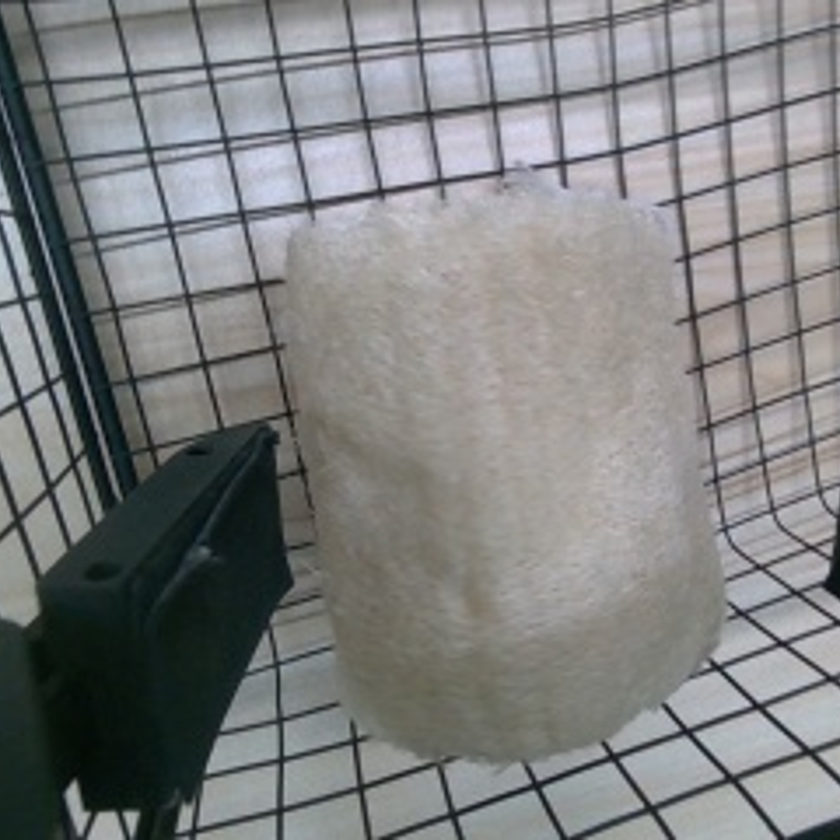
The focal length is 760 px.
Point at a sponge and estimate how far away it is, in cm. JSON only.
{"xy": [526, 575], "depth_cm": 9.9}
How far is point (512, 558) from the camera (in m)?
0.099
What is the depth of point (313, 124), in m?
0.141
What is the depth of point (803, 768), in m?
0.206
